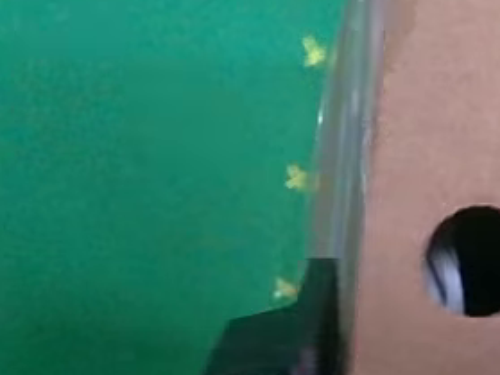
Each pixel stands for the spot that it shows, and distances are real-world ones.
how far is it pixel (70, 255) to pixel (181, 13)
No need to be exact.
12 cm

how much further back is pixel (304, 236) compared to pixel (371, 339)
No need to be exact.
23 cm

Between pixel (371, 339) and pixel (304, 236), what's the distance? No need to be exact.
23 cm

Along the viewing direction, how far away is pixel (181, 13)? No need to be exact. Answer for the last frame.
37 cm

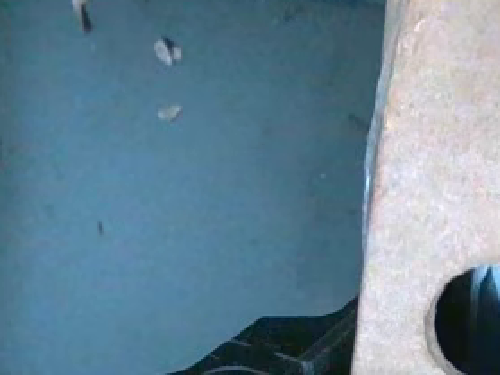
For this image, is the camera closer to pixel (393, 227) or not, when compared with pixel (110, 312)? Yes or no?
yes

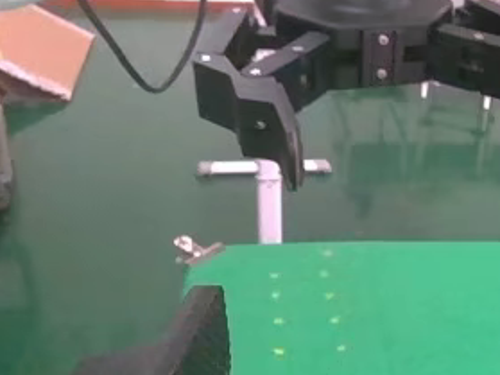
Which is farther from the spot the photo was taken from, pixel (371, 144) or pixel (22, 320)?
pixel (371, 144)

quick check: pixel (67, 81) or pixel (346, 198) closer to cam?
pixel (346, 198)

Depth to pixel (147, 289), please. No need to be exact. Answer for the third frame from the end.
37 cm

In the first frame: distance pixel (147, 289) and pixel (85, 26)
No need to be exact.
12 cm

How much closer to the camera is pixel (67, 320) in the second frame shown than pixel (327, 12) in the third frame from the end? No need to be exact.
8 cm

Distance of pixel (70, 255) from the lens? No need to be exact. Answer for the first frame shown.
37 cm

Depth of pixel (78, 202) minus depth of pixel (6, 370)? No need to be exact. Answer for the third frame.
81 cm

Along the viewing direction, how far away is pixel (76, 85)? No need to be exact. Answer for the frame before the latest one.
28 cm

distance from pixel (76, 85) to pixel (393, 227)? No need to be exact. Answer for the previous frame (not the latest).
18 cm

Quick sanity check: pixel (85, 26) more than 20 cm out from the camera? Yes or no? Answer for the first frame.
yes

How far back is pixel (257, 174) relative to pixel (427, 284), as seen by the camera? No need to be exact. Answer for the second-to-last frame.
15 cm

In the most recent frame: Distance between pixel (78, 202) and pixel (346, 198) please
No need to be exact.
97 cm

